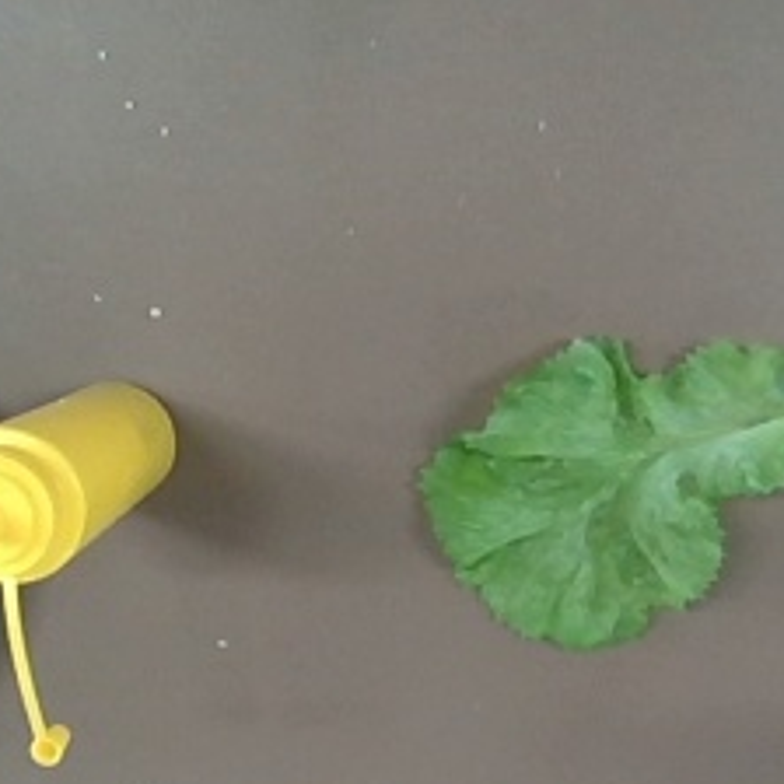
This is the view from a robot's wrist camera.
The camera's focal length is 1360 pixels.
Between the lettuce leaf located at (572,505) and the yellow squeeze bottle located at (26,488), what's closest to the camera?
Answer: the yellow squeeze bottle
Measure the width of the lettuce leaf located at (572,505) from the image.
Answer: 14.6 centimeters
